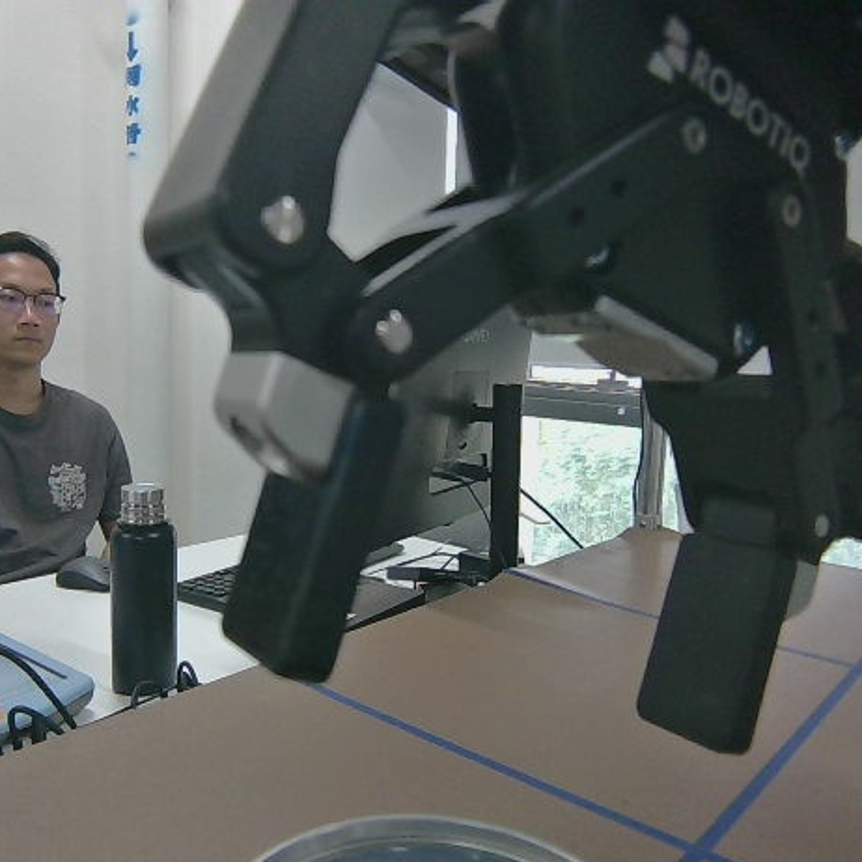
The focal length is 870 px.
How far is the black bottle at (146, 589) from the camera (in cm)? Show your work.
Real size: about 6.3 cm
Endpoints: (112, 589), (172, 589)
Size in the image = 172 - 112 = 60 px
Depth = focal length * real size / size in the image = 870 * 6.3 / 60 = 91.3 cm
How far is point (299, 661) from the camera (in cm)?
12.8
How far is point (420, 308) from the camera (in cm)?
11.5
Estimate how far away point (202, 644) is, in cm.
108.2
